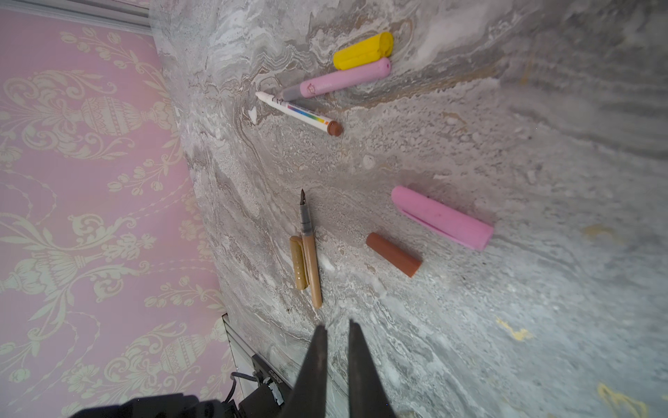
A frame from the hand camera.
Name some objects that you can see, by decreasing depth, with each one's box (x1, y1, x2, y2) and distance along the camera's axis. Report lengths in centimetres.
- yellow pen cap: [290, 236, 309, 291], 25.8 cm
- gold brush pen: [300, 189, 322, 309], 23.8 cm
- white marker: [255, 92, 343, 136], 17.9 cm
- brown pen cap: [327, 121, 343, 137], 17.8 cm
- brown pen cap: [366, 233, 422, 277], 15.5 cm
- pink marker: [277, 57, 391, 101], 14.1 cm
- yellow pen cap: [333, 32, 393, 70], 13.5 cm
- pink pen cap: [391, 186, 494, 251], 12.3 cm

